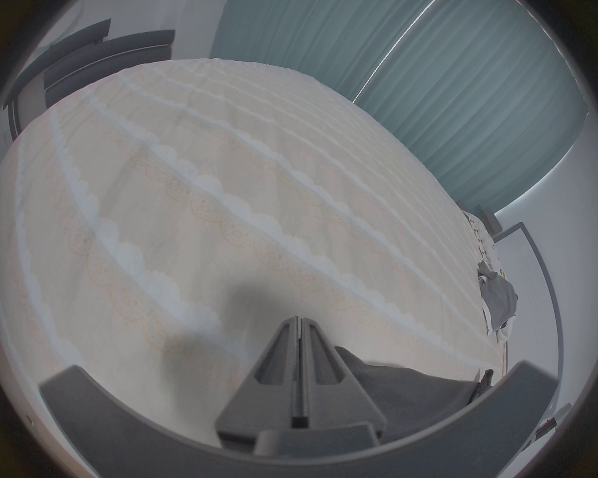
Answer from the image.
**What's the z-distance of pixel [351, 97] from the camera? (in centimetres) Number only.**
100.2

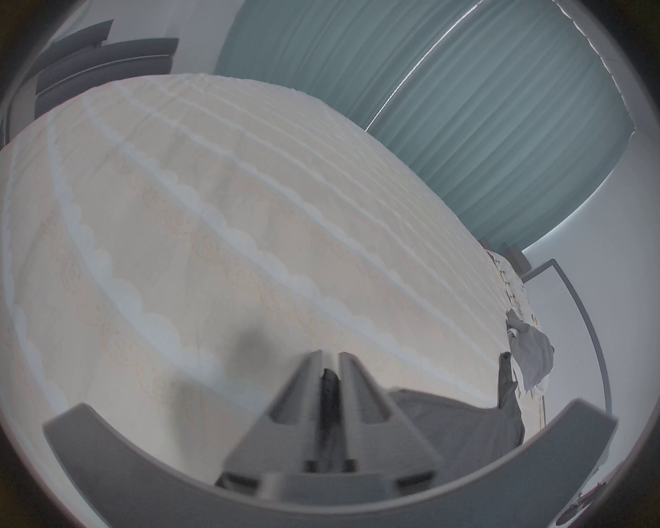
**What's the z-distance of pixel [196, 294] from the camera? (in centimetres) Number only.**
8.7

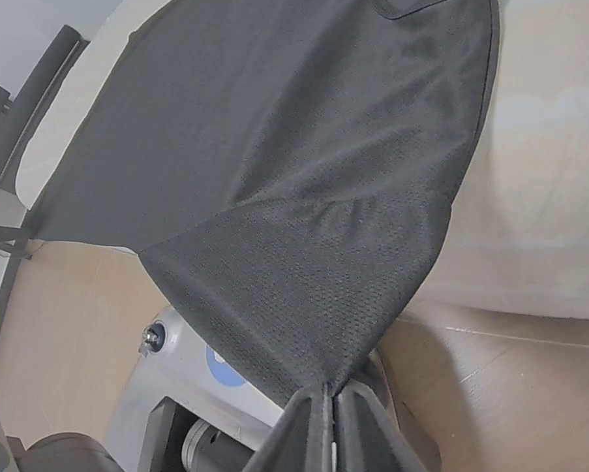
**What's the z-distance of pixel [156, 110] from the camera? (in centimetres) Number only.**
34.8

